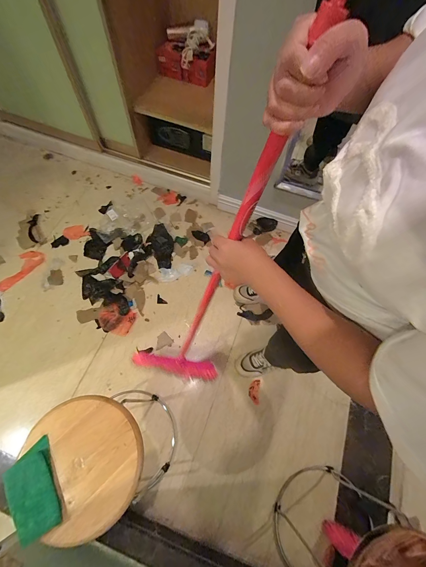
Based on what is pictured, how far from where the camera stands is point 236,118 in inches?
42.88

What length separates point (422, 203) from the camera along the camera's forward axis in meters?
0.193

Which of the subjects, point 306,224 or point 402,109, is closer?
point 402,109

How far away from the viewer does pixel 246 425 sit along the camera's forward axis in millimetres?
1011

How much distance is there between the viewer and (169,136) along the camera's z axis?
144.5 cm

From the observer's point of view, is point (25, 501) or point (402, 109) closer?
point (402, 109)

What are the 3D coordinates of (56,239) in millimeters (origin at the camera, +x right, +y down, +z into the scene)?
(-820, -228, 1364)

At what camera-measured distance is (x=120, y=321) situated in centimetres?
116.5

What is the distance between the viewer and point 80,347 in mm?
1135

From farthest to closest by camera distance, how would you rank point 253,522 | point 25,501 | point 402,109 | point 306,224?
point 253,522 → point 25,501 → point 306,224 → point 402,109

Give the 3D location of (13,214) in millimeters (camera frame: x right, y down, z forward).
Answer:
(-1109, -382, 1450)

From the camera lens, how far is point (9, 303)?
1204 mm

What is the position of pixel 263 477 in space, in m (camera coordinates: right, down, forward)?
(0.181, 0.699, 0.938)

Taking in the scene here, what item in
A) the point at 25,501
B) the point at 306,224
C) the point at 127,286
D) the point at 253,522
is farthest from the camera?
the point at 127,286

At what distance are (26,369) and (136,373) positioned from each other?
462 mm

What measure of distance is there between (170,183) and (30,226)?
78.2cm

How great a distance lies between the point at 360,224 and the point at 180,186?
1381mm

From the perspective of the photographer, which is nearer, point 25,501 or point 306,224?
point 306,224

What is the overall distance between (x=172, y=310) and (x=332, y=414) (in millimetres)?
806

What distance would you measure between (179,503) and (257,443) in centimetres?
34.2

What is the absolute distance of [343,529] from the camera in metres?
0.869

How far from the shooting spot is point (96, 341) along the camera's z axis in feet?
3.737

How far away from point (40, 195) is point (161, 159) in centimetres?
73.0
